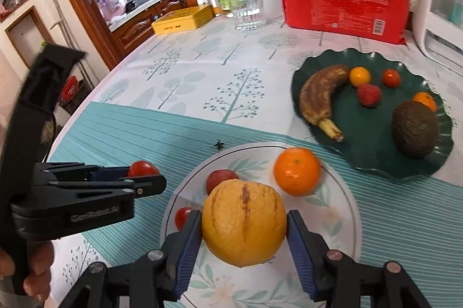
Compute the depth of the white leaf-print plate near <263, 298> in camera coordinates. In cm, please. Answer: 15.4 centimetres.
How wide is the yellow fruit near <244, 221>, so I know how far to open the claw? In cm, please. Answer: 4.5 centimetres.
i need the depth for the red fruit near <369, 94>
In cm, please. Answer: 21.6 centimetres.
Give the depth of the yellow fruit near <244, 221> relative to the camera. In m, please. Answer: 0.097 metres.
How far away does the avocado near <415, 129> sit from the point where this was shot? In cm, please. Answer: 15.8 centimetres.
